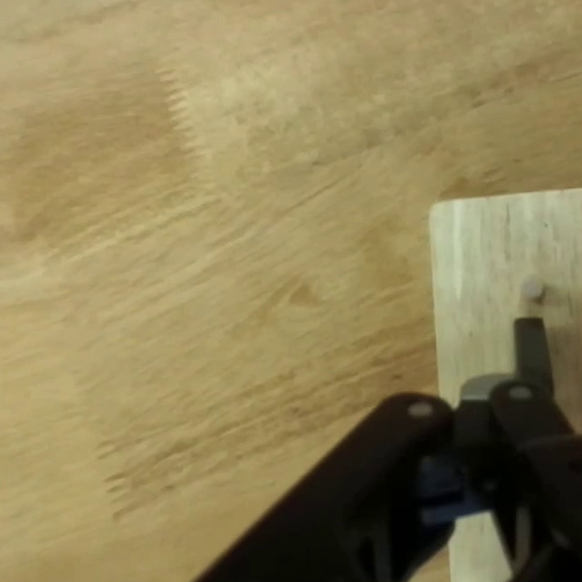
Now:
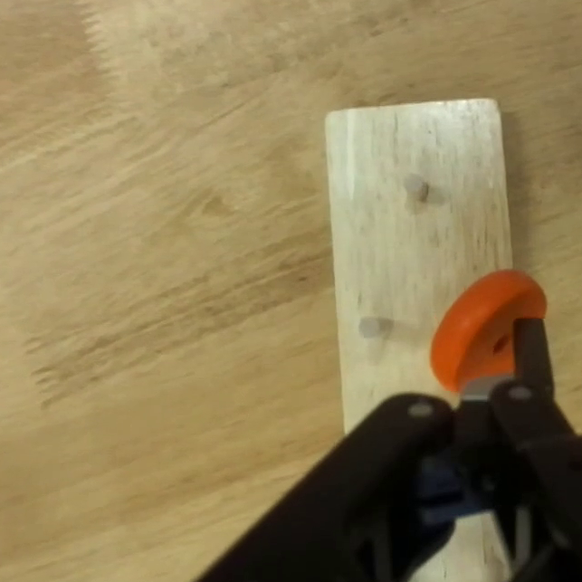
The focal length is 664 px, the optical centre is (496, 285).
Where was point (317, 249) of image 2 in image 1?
[413, 342]
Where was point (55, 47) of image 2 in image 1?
[138, 126]
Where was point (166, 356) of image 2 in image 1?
[247, 463]
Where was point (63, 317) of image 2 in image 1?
[138, 418]
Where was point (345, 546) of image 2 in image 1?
on the gripper
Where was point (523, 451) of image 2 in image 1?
on the gripper
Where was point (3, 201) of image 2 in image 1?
[79, 290]
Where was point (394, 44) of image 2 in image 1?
[498, 116]
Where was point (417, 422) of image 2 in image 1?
on the gripper
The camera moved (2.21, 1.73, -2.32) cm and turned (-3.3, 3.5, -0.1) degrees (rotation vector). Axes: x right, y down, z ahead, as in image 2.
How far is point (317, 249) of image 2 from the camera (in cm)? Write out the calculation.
Same point in image 1: (413, 342)
Lens distortion: small
With the camera's turn undone = (413, 342) rotated by (3.3, -3.5, 0.1) degrees = (372, 304)
Parallax in x = 372 - 317 = 55 px
Pixels from centre = 372 - 496 = -124 px
Depth = (focal length * move right - pixels from centre * move ahead) / parallax = (664 * 2.21 - (-124) * (-2.32)) / 55 = (1467.44 - 287.68) / 55 = 1179.76 / 55 = 21.5 cm
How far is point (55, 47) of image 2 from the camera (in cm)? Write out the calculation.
Same point in image 1: (138, 126)
Lens distortion: small
With the camera's turn undone = (138, 126) rotated by (3.3, -3.5, 0.1) degrees = (78, 78)
Parallax in y = 78 - 47 = 31 px
Pixels from centre = 78 - 285 = -207 px
Depth = (focal length * move down - pixels from centre * move ahead) / parallax = (664 * 1.73 - (-207) * (-2.32)) / 31 = (1148.72 - 480.24) / 31 = 668.48 / 31 = 21.6 cm
